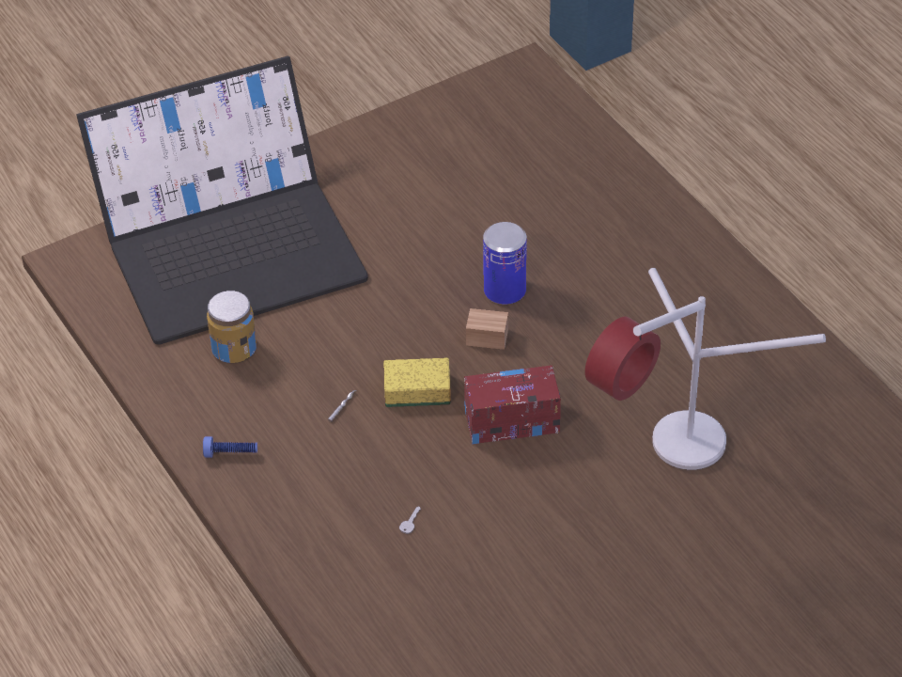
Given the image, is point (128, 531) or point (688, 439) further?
point (128, 531)

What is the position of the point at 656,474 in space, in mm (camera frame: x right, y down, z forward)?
(298, 197, 3301)

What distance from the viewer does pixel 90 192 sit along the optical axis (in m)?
5.001

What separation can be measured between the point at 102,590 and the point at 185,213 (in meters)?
0.922

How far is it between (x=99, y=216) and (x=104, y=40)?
0.602 m

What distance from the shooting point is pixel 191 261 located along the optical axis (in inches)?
141.73

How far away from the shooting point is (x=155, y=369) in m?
3.461

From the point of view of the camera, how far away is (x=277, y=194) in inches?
145.82

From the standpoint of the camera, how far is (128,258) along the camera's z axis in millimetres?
3610

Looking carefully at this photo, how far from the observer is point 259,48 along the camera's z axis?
5330mm

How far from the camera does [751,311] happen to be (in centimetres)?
352.1

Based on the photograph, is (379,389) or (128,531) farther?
(128,531)

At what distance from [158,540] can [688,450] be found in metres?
1.379

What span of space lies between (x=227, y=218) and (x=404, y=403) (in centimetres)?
49.3

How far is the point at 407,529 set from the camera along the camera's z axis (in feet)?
10.614

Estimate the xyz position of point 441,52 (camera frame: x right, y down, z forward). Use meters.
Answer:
(-0.023, -0.667, 5.309)

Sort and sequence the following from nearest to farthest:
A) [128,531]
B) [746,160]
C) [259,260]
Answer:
[259,260] → [128,531] → [746,160]
